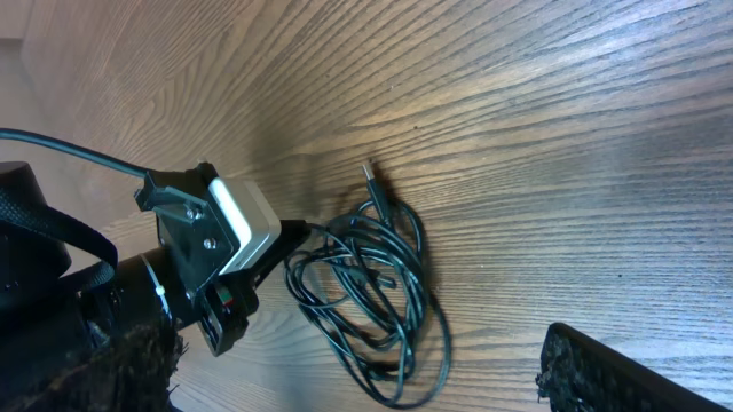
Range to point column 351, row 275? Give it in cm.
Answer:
31.3 cm.
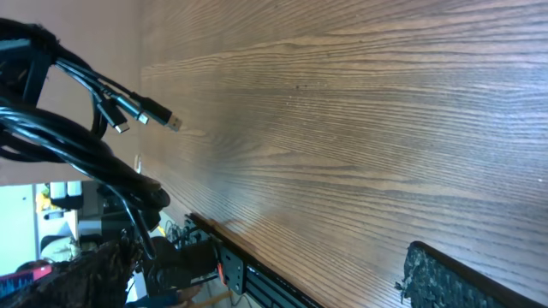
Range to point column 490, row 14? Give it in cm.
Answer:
23.4 cm.
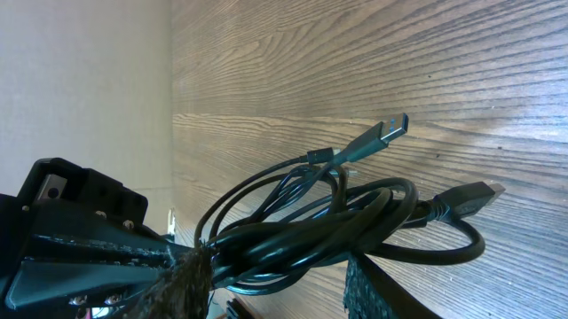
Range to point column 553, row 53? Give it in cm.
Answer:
18.9 cm.
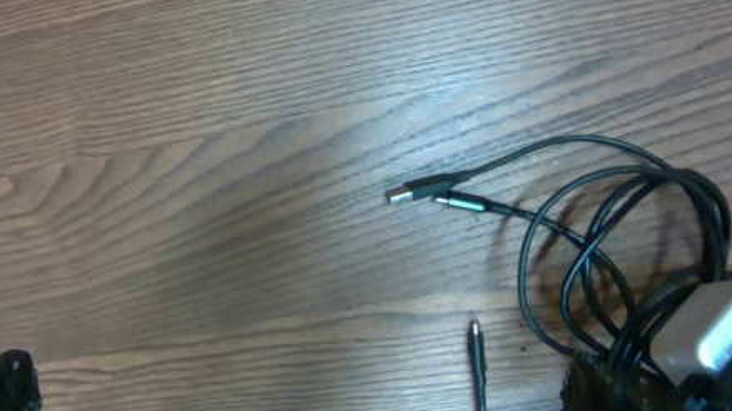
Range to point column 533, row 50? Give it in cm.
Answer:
32.8 cm.
